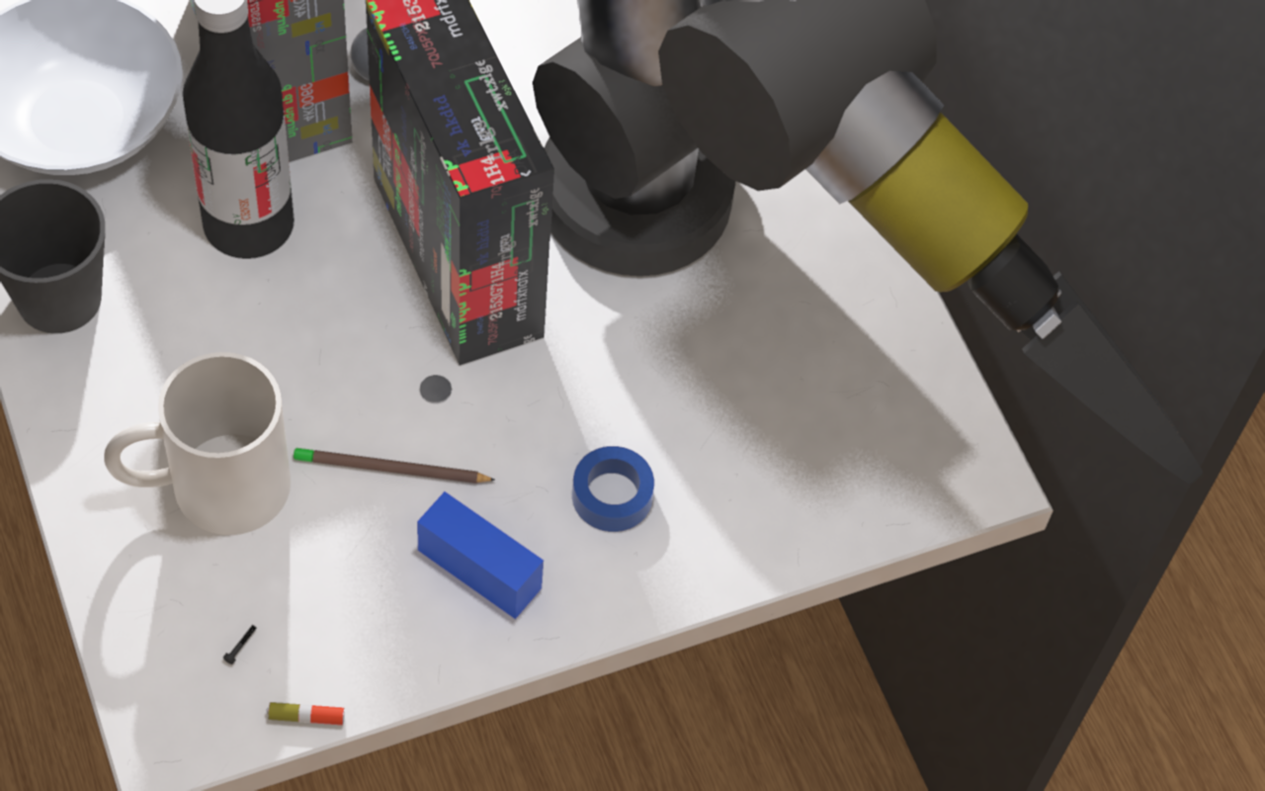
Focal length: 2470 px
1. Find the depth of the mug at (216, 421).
1.52m
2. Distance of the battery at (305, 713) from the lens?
1.44m
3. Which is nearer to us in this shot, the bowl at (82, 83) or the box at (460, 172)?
the box
